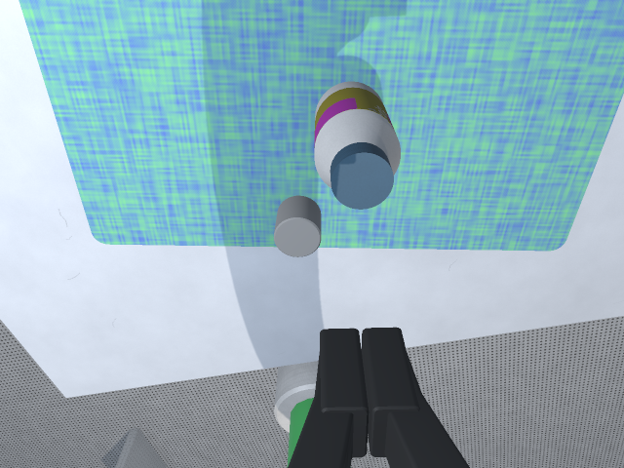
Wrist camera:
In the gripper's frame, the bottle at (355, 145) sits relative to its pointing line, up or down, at 2.2 cm up.
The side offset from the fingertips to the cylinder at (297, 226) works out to 2.4 cm to the left.
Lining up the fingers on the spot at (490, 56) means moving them 9.5 cm to the right and 4.9 cm up.
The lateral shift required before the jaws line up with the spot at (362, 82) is 1.7 cm to the right.
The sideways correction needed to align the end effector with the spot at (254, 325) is 6.7 cm to the left.
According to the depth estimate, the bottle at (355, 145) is 20.9 cm from the camera.
